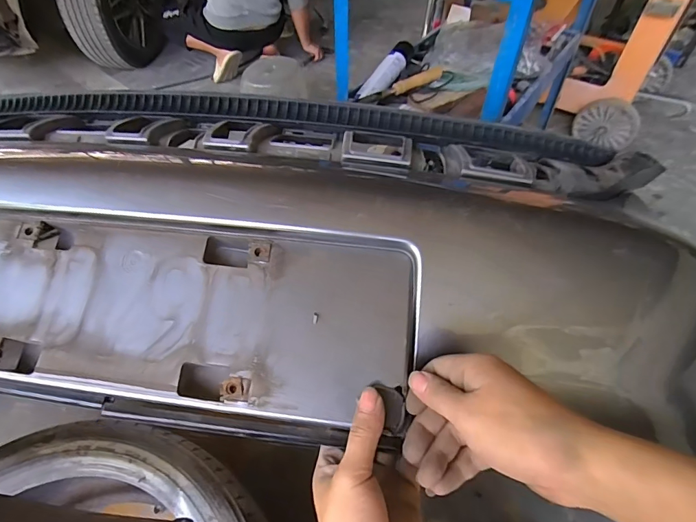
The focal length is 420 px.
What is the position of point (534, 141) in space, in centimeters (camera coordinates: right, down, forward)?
(21.6, -14.0, 51.4)

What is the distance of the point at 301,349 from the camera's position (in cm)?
33.6

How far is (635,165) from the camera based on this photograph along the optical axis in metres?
0.489

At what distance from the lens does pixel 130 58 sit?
193.9 centimetres

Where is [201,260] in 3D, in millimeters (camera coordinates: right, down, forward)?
(-129, 0, 355)

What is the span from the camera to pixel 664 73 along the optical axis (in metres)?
1.775

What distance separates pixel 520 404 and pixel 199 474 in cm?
53.9

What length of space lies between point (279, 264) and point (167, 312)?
0.105 meters

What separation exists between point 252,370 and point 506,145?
391 mm

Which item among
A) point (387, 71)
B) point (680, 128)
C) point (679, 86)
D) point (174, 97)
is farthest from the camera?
point (679, 86)

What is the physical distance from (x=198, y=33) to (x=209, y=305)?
74.48 inches

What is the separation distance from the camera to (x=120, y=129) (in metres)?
0.437

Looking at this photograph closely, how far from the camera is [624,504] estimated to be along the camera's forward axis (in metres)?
0.221

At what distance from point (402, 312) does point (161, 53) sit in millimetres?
2257

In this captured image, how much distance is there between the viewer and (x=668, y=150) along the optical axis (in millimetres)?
1793

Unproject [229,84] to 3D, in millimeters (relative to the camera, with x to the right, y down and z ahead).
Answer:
(-573, -843, 1956)

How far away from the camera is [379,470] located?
0.333m

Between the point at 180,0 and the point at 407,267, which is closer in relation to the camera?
the point at 407,267

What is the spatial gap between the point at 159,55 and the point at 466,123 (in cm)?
210.0

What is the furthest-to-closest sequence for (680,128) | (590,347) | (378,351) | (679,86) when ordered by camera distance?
(679,86) > (680,128) > (590,347) > (378,351)

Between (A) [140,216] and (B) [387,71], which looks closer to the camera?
(A) [140,216]

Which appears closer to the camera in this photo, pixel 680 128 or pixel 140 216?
pixel 140 216

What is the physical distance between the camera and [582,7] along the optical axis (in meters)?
1.175
